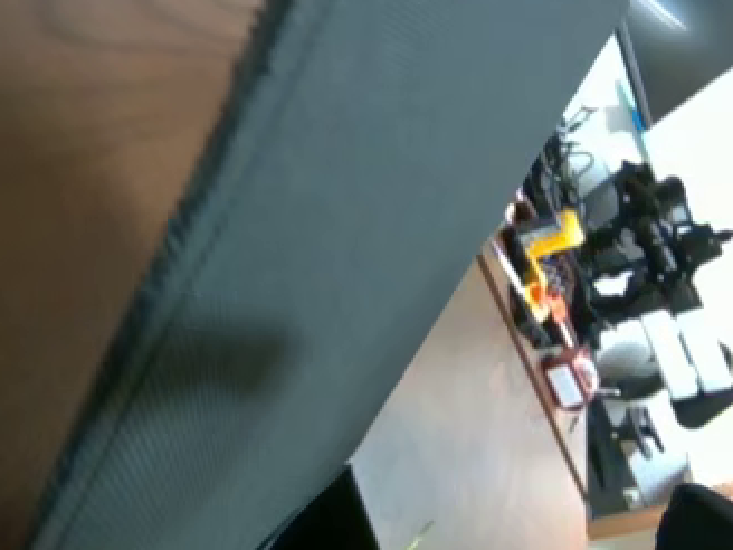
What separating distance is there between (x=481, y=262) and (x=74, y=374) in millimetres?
720

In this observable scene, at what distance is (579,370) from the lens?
1096 millimetres

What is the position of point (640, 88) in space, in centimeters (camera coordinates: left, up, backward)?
(-64.5, 44.3, -175.4)

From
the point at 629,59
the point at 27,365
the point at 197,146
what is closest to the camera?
the point at 27,365

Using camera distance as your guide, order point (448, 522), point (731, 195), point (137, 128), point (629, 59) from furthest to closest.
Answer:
1. point (731, 195)
2. point (629, 59)
3. point (448, 522)
4. point (137, 128)

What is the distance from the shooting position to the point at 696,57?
5.751 feet

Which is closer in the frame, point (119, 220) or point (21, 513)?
point (21, 513)

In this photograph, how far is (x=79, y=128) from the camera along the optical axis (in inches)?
12.60

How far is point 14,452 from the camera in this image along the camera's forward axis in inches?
9.28

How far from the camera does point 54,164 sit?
0.298 m

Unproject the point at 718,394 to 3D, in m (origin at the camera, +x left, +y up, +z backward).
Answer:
(-0.757, -0.257, -1.619)

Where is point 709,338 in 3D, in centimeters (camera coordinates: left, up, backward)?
(-71.6, -13.3, -157.0)

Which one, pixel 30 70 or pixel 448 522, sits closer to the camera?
pixel 30 70

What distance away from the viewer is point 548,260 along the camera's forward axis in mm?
1296

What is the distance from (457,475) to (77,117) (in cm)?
42.7

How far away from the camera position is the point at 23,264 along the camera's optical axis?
265mm

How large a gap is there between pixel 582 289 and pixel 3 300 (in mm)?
1414

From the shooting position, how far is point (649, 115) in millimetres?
1855

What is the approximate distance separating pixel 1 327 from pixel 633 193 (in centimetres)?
148.5

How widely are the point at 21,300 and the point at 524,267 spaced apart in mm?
935

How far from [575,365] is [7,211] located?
0.951 m

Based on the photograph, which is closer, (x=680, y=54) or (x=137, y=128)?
(x=137, y=128)

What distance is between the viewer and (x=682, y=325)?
1.560m
